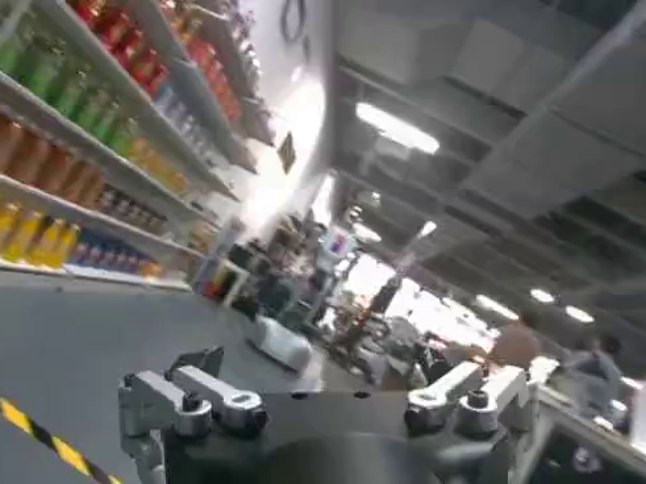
The point at (516, 272) is more remote from the camera than the point at (69, 183) by 6.57 m.
Measured from the camera, the farther of the point at (194, 236) and the point at (50, 115) is the point at (194, 236).
Depth comparison of the point at (42, 334) and the point at (33, 230): the farther is the point at (33, 230).
The point at (59, 220) is at a depth of 2.08 m.
From the point at (42, 334) to the point at (59, 220) it is 0.72 m.
Between the point at (69, 183) and the point at (516, 272), the distance is 8.32 m.
